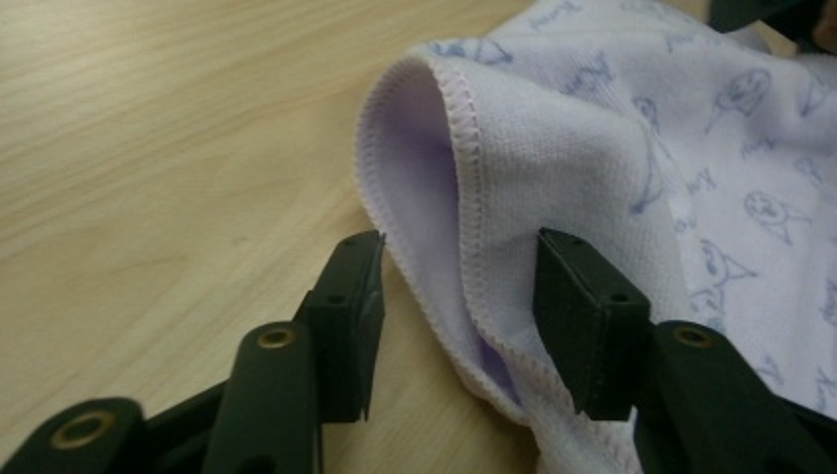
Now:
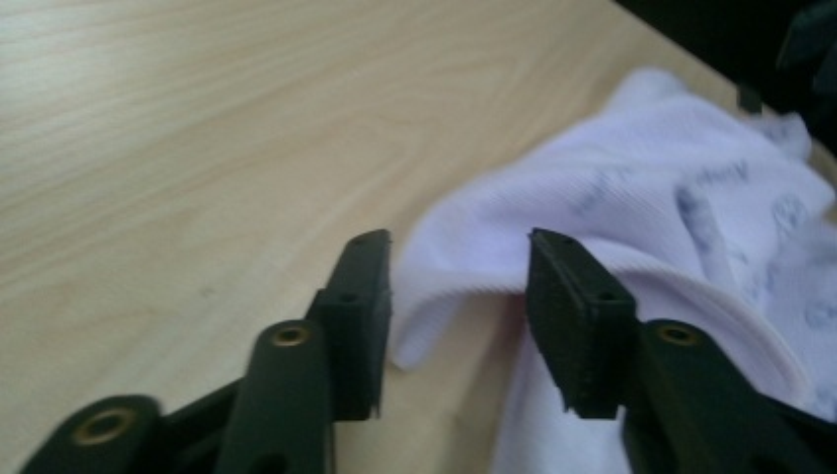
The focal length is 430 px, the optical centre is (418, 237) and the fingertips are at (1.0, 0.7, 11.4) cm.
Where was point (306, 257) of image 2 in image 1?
[343, 206]
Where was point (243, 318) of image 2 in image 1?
[278, 269]
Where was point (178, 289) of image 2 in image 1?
[210, 237]
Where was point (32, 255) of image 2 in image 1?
[58, 199]
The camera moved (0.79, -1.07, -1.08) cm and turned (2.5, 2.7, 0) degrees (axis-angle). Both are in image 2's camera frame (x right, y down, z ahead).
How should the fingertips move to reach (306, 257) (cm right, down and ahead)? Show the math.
Match in image 1: (343, 206)
Lens distortion: small
Corrected for the turn = (343, 206) rotated by (-2.5, -2.7, 0) degrees = (322, 225)
Shift in y = 225 − 257 = -32 px
Pixels from centre = 225 − 237 = -12 px
Depth = (focal length × move down − pixels from centre × move ahead) ÷ shift = (430 × (-1.07) − (-12) × (-1.08)) ÷ (-32) = (-460.1 − 12.96) ÷ (-32) = -473.06 ÷ (-32) = 14.8 cm
Right of the camera = (x − centre x) × depth ÷ focal length = (306 − 418) × 14.8 ÷ 430 = -3.9 cm
Down from the camera = (y − centre y) × depth ÷ focal length = (257 − 237) × 14.8 ÷ 430 = 0.7 cm
From the fingertips = (right, down, depth) − fingertips = (-3.9, 0.7, 14.8) − (1.0, 0.7, 11.4) = (-4.9, 0.0, 3.4) cm
Between the fingers? no
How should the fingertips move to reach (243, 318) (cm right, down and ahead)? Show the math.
Match in image 1: (278, 269)
Lens distortion: small
Corrected for the turn = (278, 269) rotated by (-2.5, -2.7, 0) degrees = (255, 289)
Shift in y = 289 − 318 = -29 px
Pixels from centre = 289 − 237 = 52 px
Depth = (focal length × move down − pixels from centre × move ahead) ÷ shift = (430 × (-1.07) − 52 × (-1.08)) ÷ (-29) = (-460.1 − (-56.16)) ÷ (-29) = -403.94 ÷ (-29) = 13.9 cm
Right of the camera = (x − centre x) × depth ÷ focal length = (243 − 418) × 13.9 ÷ 430 = -5.7 cm
Down from the camera = (y − centre y) × depth ÷ focal length = (318 − 237) × 13.9 ÷ 430 = 2.6 cm
From the fingertips = (right, down, depth) − fingertips = (-5.7, 2.6, 13.9) − (1.0, 0.7, 11.4) = (-6.7, 1.9, 2.5) cm
Between the fingers? no
